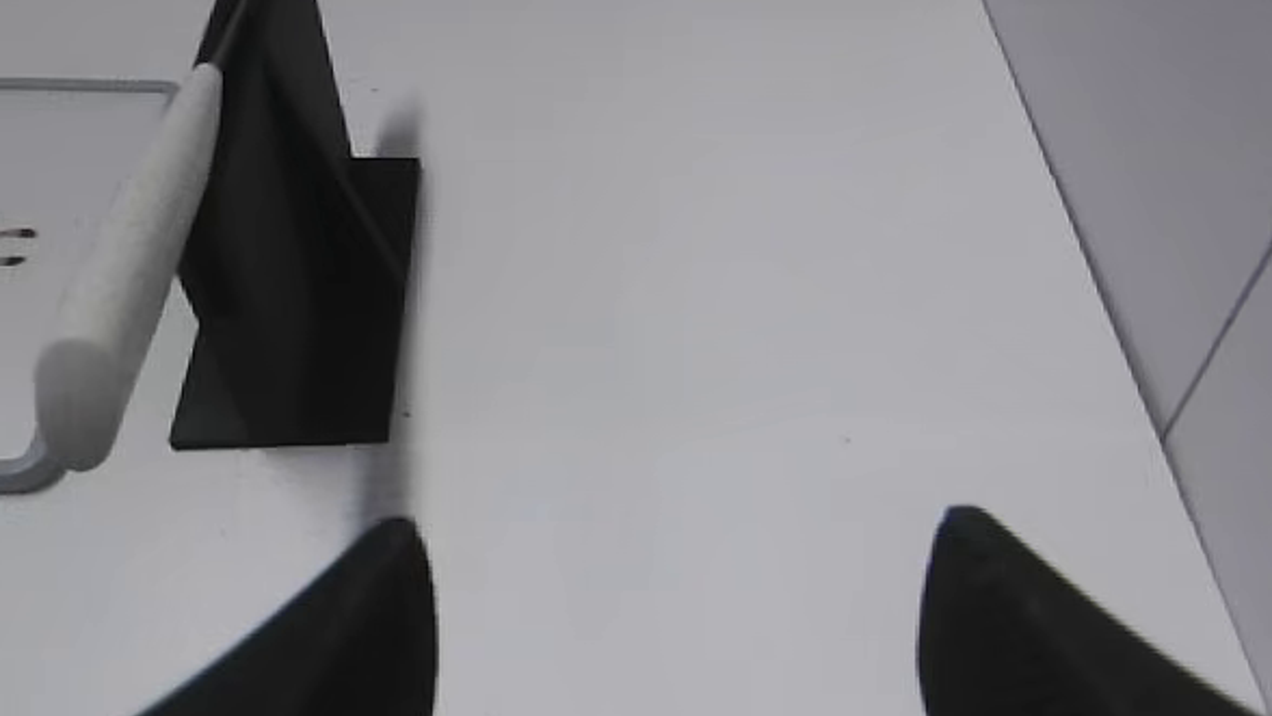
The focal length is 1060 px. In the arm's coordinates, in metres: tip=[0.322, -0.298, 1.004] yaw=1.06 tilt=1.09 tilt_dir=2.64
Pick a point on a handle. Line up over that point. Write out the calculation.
Handle: pixel (133, 264)
Spot straight below the gripper: below the image
Error right in the image ≈ -0.133 m
Error up in the image ≈ 0.129 m
Image right, in the arm's axes = (cos(yaw), sin(yaw)) = (cos(1.06), sin(1.06)) = (0.489, 0.872)
Image up, in the arm's axes = (-sin(yaw), cos(yaw)) = (-0.872, 0.489)
Move = error right × image right + error up × image up = -0.133 × (0.489, 0.872) + 0.129 × (-0.872, 0.489) = (-0.178, -0.053) m
Goal = tip + move = (0.322, -0.298) + (-0.178, -0.053) = (0.144, -0.351) m
Distance to move = √((-0.178)² + (-0.053)²) = 0.186 m
Lined up before the move (within 0.02 m)? 0.186 ≥ 0.02, so no
